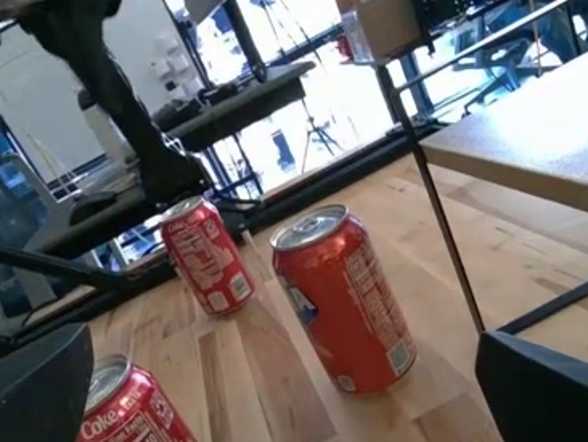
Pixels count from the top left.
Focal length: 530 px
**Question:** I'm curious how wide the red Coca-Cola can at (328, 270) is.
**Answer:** 0.061 m

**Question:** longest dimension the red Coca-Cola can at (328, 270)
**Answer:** 0.128 m

